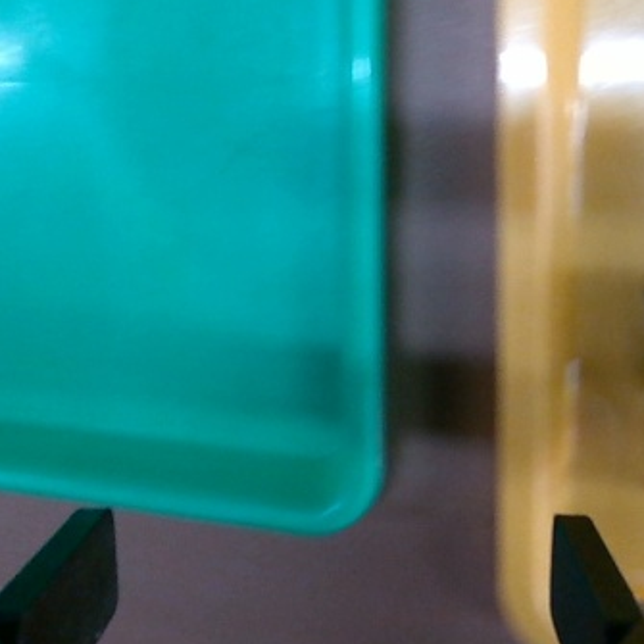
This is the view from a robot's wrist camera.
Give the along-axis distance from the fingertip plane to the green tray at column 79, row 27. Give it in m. Roughly 0.139m
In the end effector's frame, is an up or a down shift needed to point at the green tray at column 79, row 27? Up
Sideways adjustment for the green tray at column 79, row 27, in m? Left by 0.107m
